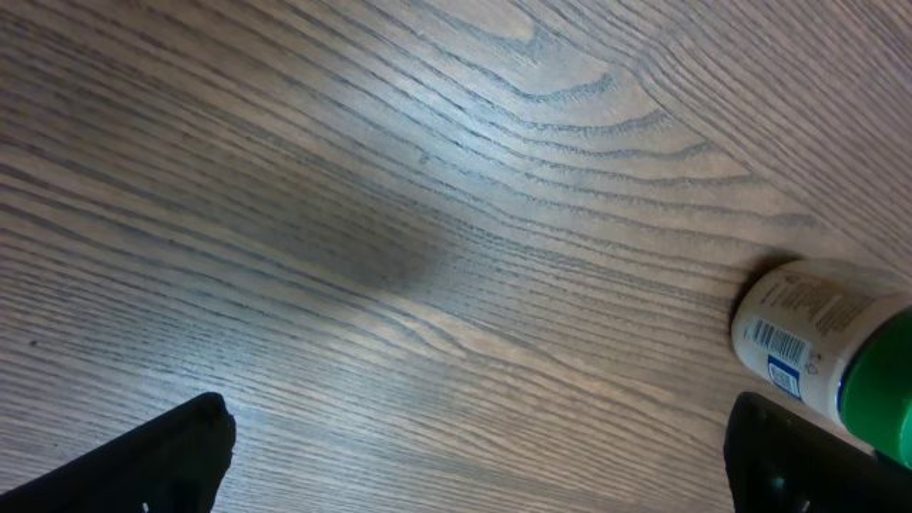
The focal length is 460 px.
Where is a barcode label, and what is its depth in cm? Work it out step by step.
Pixel: (774, 339)
Edges: (747, 327), (804, 356)
Apparent size = sqrt((804 - 747)**2 + (356 - 327)**2) = 64 px
Actual size ~ 2.9 cm
Distance = focal length * actual size / apparent size = 460 * 2.9 / 64 = 20.8 cm
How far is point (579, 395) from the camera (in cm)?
24.0
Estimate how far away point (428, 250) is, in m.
0.196
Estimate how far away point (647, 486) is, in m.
0.276
